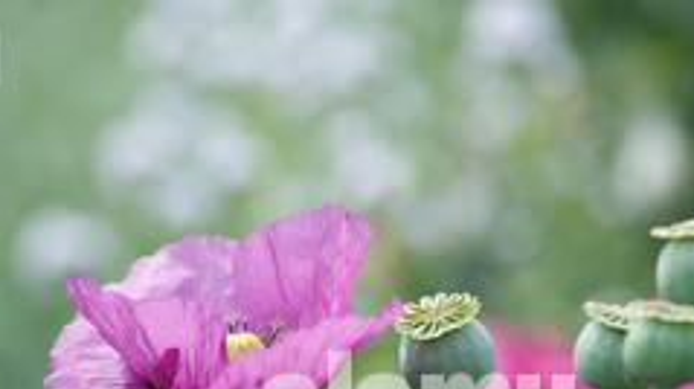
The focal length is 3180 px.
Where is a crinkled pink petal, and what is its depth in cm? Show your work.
Pixel: (300, 268)
Edges: (242, 314), (364, 219)
Span in pixels = √((364 − 242)² + (314 − 219)²) = 155 px
Real span ≈ 4.6 cm
Depth = focal length × real span / span in pixels = 3180 × 4.6 / 155 = 94.4 cm
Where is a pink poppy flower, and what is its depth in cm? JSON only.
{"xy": [213, 332], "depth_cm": 90.6}
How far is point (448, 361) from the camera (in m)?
0.877
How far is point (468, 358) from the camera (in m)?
0.876
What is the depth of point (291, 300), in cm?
94.6
